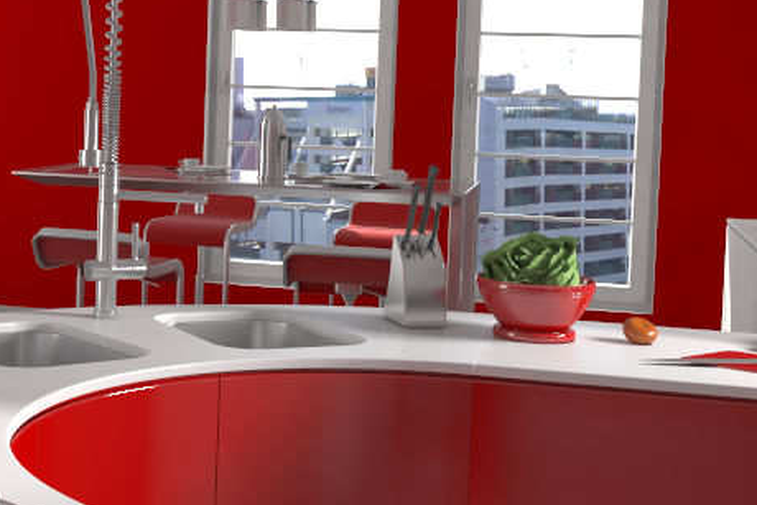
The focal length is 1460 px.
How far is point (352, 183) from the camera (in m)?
5.341
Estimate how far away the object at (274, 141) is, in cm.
566.5
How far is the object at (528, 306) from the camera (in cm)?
287.1
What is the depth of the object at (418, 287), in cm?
299.9
